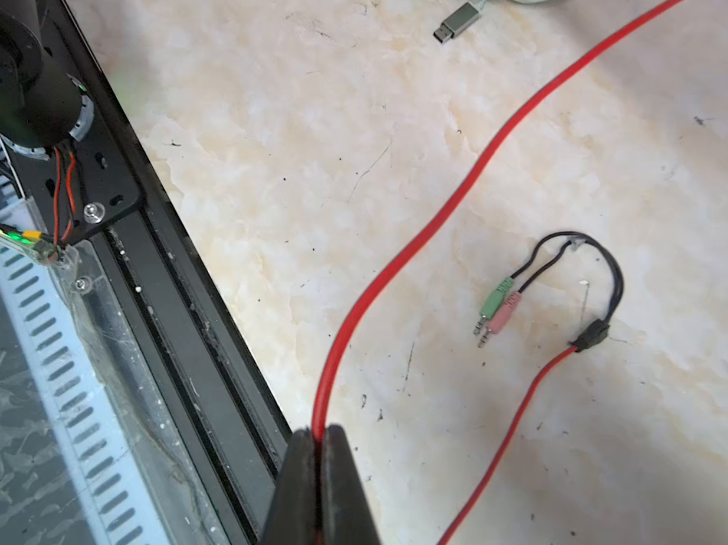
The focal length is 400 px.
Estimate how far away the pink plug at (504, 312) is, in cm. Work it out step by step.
True size ≈ 4.8 cm
Opposite edges: (479, 346), (519, 293)
Size in the image = √((519 − 479)² + (346 − 293)²) = 66 px
Depth = focal length × true size / size in the image = 400 × 4.8 / 66 = 29.1 cm
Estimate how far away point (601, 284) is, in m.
0.298
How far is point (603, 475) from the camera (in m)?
0.262
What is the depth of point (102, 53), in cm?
35.2
